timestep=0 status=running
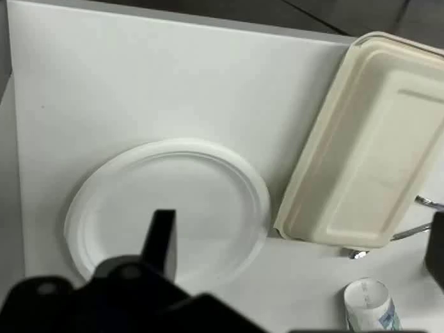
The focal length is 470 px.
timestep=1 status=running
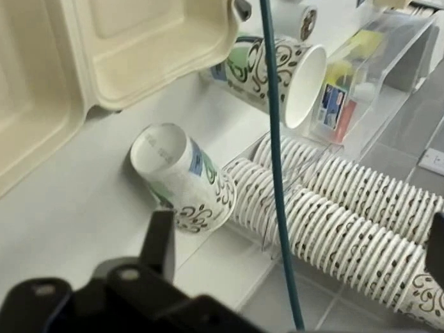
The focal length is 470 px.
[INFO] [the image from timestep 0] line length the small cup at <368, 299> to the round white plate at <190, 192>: 31 cm
